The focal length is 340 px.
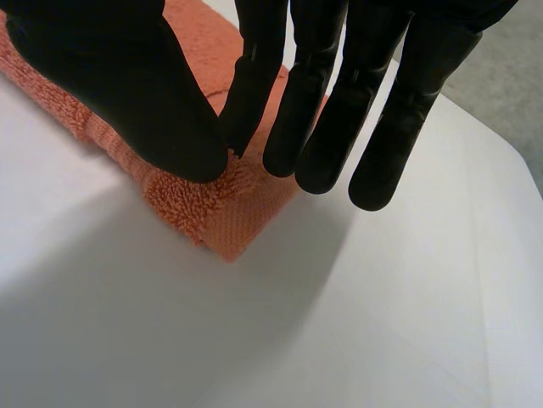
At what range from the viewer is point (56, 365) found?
0.335 ft

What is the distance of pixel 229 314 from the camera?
0.14 metres

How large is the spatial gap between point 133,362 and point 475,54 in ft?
2.08

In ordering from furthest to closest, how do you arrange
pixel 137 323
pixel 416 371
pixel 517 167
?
pixel 517 167
pixel 416 371
pixel 137 323

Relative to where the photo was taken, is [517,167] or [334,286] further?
[517,167]

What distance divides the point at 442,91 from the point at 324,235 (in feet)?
1.69

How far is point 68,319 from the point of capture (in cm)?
11.0

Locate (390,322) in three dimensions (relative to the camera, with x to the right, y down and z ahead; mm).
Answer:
(64, 63, 174)

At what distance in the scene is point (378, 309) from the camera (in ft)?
0.57

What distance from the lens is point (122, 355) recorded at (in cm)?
11.1

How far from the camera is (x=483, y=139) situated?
0.50 m

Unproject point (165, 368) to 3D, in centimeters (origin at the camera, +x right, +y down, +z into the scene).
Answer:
(-3.6, 5.8, 11.5)

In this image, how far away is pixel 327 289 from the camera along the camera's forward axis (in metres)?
0.17

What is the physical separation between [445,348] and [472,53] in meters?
0.52

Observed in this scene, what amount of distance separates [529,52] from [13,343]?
0.68 m

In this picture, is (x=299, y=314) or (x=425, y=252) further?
(x=425, y=252)

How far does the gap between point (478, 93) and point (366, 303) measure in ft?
1.76

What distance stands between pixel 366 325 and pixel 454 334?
0.214ft

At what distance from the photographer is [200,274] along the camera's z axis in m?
0.14

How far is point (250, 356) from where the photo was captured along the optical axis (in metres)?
0.13

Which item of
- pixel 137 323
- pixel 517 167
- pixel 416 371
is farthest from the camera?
pixel 517 167

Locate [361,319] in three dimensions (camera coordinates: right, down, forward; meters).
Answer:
(0.046, 0.059, 0.166)

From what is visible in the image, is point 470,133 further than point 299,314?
Yes
